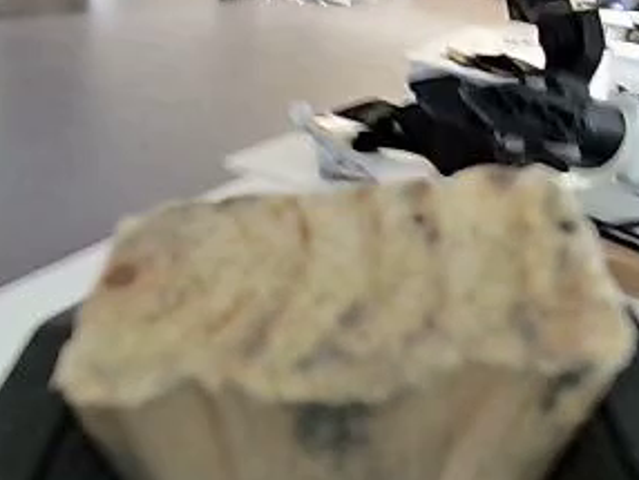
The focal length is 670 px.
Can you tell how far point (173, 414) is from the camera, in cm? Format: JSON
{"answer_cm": 6.3}
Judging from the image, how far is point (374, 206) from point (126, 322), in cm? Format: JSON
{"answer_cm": 2.9}
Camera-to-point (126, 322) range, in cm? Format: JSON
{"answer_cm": 6.8}
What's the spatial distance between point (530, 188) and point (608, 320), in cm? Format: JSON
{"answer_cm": 1.7}
